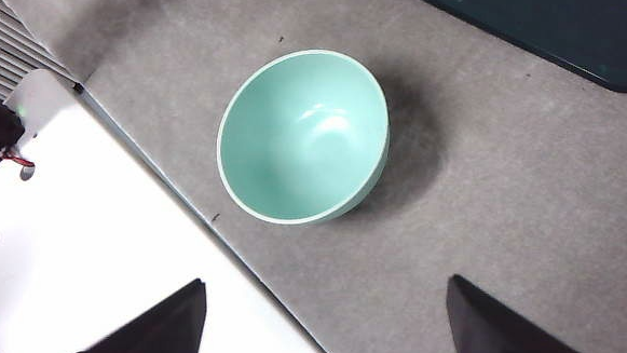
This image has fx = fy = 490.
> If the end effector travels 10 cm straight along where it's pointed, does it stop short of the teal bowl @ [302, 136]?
yes
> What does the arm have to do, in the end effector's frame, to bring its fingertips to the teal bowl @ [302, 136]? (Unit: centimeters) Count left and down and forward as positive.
(1.7, 3.4, 25.2)
